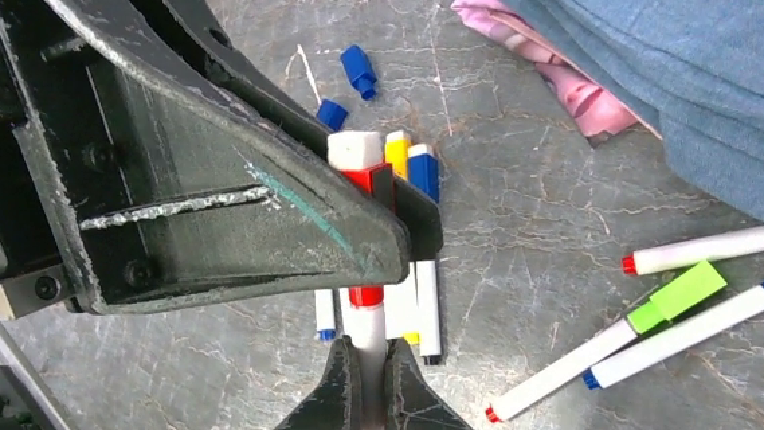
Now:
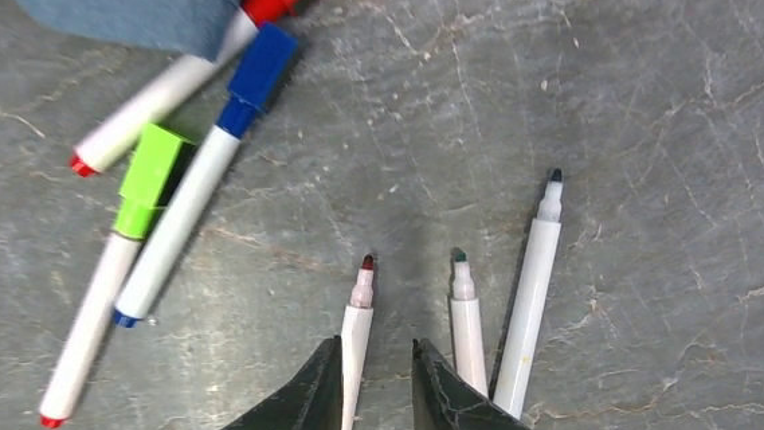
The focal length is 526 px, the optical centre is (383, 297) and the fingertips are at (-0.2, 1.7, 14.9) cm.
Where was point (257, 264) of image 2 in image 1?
[722, 403]
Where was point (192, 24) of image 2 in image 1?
out of view
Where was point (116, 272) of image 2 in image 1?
[606, 347]
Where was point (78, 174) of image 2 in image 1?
[621, 269]
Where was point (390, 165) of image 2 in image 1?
out of view
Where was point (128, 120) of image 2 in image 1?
[689, 251]
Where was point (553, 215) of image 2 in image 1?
out of view
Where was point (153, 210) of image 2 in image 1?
[665, 321]
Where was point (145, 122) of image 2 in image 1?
[703, 259]
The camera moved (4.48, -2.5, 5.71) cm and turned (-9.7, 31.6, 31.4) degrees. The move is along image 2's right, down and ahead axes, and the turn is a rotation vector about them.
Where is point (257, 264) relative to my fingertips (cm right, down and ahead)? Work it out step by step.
Match in image 1: (722, 403)
Lens distortion: small
Without the rotation = (722, 403) rotated by (9.7, -31.6, -31.4) degrees = (388, 216)
Parallax in x = 388 - 257 = 131 px
Pixels from centre = 388 - 383 = 5 px
Depth = (focal length * move right - pixels from centre * move ahead) / parallax = (526 * 4.48 - 5 * 5.71) / 131 = (2356.48 - 28.55) / 131 = 2327.93 / 131 = 17.8 cm
Right of the camera = (x - centre x) * depth / focal length = (257 - 383) * 17.8 / 526 = -4.3 cm
Down from the camera = (y - centre y) * depth / focal length = (264 - 297) * 17.8 / 526 = -1.1 cm
From the fingertips = (right, down, depth) - fingertips = (-4.3, -1.1, 17.8) - (-0.2, 1.7, 14.9) = (-4.1, -2.8, 2.9) cm
Between the fingers? no
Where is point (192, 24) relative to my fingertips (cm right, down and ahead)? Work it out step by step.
Match in image 1: out of view, so can't triangulate
Depth: about 13.8 cm
Right of the camera = (x - centre x) * depth / focal length = (192 - 383) * 13.8 / 526 = -5.0 cm
Down from the camera = (y - centre y) * depth / focal length = (24 - 297) * 13.8 / 526 = -7.2 cm
From the fingertips = (right, down, depth) - fingertips = (-5.0, -7.2, 13.8) - (-0.2, 1.7, 14.9) = (-4.8, -8.9, -1.1) cm
Between the fingers? no
